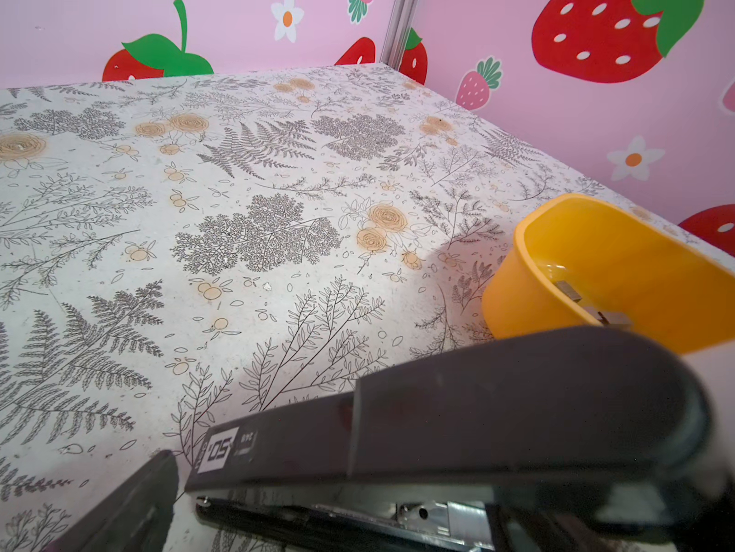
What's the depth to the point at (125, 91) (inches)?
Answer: 13.0 inches
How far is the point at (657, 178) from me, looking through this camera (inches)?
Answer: 21.0 inches
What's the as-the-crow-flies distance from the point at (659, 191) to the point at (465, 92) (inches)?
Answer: 13.9 inches
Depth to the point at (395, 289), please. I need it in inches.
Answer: 9.8 inches
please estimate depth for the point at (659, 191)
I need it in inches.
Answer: 21.1 inches
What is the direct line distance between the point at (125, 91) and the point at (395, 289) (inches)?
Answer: 14.7 inches
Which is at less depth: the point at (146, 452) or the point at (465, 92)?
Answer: the point at (146, 452)
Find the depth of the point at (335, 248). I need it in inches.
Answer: 10.3 inches
